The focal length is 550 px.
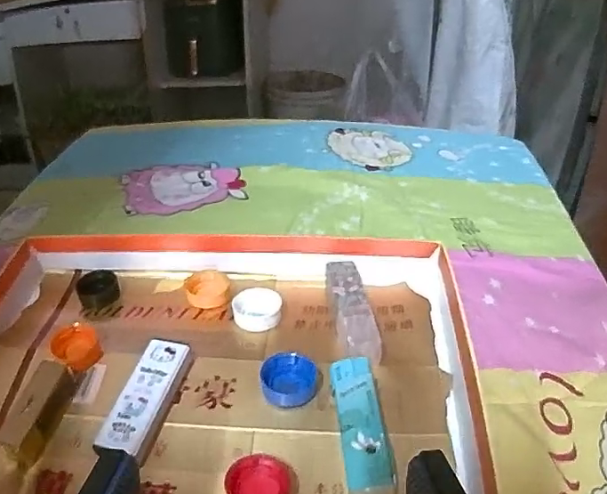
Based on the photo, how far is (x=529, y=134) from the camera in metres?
1.55

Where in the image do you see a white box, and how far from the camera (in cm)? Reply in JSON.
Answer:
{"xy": [145, 397], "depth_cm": 27.0}

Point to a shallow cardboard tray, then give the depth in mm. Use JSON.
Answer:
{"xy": [456, 321], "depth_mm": 306}

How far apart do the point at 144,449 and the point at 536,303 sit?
0.28 m

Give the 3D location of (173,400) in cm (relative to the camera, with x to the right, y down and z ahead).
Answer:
(-7.0, 8.2, 28.3)

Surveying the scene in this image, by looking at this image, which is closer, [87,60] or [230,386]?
[230,386]

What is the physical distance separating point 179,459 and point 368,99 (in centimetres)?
120.7

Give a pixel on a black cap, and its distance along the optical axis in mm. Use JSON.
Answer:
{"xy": [98, 287], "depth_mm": 353}

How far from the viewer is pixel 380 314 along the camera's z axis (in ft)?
1.12

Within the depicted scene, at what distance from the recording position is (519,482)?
24.3cm

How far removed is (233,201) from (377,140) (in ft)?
0.65

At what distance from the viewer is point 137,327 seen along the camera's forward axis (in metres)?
0.33

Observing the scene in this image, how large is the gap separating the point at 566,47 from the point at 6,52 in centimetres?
175.0

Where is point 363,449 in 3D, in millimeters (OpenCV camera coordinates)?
(29, 95, 246)

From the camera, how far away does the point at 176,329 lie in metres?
0.33

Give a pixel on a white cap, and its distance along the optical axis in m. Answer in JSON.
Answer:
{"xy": [256, 308], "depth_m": 0.339}

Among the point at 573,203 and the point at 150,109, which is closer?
the point at 573,203

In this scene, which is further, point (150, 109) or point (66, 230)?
point (150, 109)

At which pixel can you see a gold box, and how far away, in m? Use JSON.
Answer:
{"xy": [43, 410], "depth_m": 0.258}

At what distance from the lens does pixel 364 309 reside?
31.8 cm

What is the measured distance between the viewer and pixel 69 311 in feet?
1.15

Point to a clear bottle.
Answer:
(354,308)

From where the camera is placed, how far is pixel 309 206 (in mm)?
465
